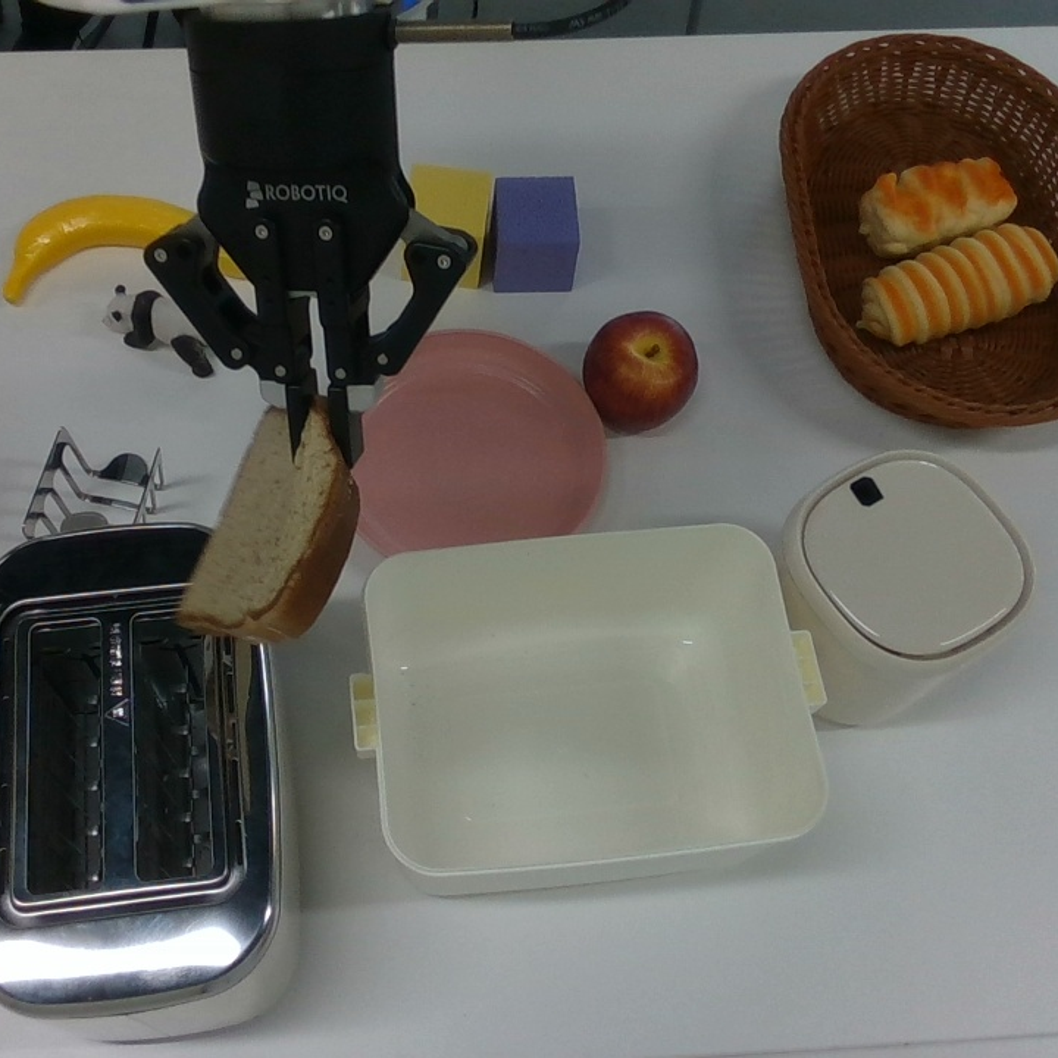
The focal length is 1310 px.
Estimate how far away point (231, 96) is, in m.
0.454
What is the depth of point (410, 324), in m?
0.504
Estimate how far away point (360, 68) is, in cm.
45.5
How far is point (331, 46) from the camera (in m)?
0.446
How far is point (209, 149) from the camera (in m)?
0.474
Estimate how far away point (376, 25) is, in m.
0.470
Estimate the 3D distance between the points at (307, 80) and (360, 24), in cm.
4.6
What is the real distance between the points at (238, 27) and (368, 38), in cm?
6.2
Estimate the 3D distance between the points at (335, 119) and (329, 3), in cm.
3.8
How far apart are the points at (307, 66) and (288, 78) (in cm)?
0.8
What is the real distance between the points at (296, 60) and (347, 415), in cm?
14.4
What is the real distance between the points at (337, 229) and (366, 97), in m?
0.049
